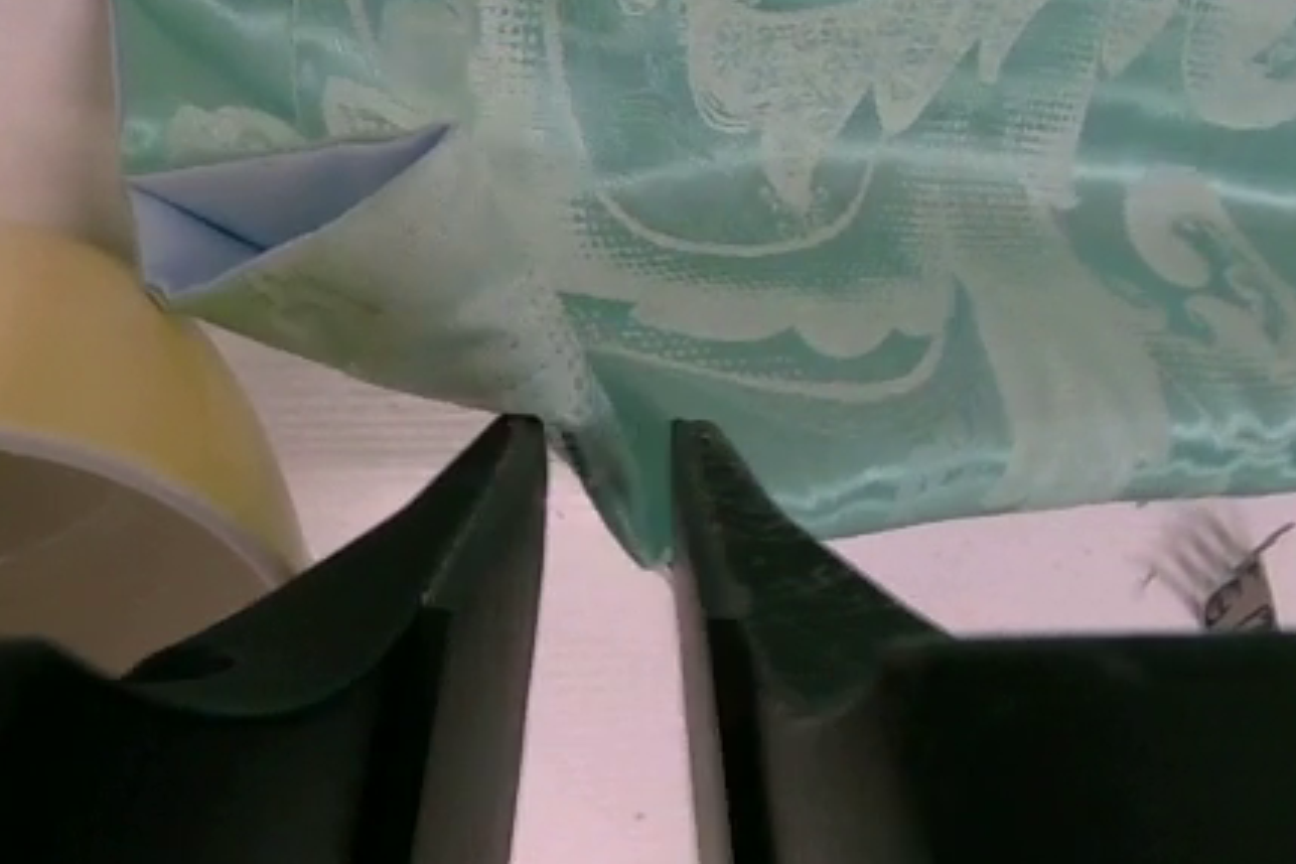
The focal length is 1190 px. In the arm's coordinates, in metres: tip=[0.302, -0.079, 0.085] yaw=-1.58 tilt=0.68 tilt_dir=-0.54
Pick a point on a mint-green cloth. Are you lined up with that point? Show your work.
Mint-green cloth: at (980, 37)
Where the gripper would land if lowered straight down: (580, 413)
Gap right in the picture ≈ 0.107 m
Gap up in the picture ≈ 0.040 m
Picture right, in the arm's axes = (cos(yaw), sin(yaw)) = (cos(-1.58), sin(-1.58)) = (-0.009, -1.000)
Picture up, in the arm's axes = (-sin(yaw), cos(yaw)) = (1.000, -0.009)
Move = gap right · picture right + gap up · picture up = 0.107 · (-0.009, -1.000) + 0.040 · (1.000, -0.009) = (0.039, -0.107) m
Goal = tip + move = (0.302, -0.079) + (0.039, -0.107) = (0.341, -0.186) m
Distance to move = √(0.039² + (-0.107)²) = 0.114 m
Lined up (within 0.02 m)? 0.114 ≥ 0.02, so no
